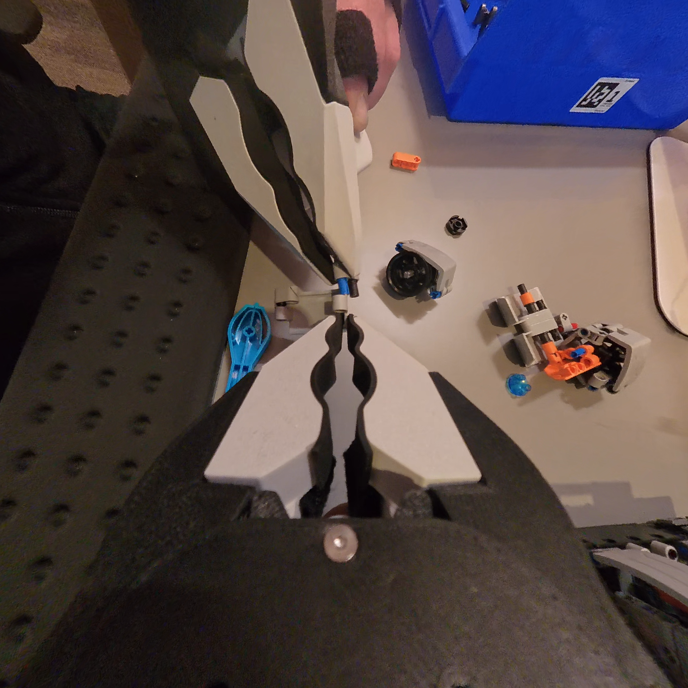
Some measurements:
I want to know how far the point at column 576, row 371 is from the camera. about 18 centimetres
how far away is the point at column 101, row 511 from the camera in this shot about 14 centimetres
What's the depth to the point at column 126, row 355? about 16 centimetres
Depth reading at the point at column 603, row 343? about 20 centimetres
Give me the depth of the point at column 278, row 339. about 19 centimetres
The point at column 116, row 4 vs the point at column 562, row 135, which is nearer the lens? the point at column 562, row 135
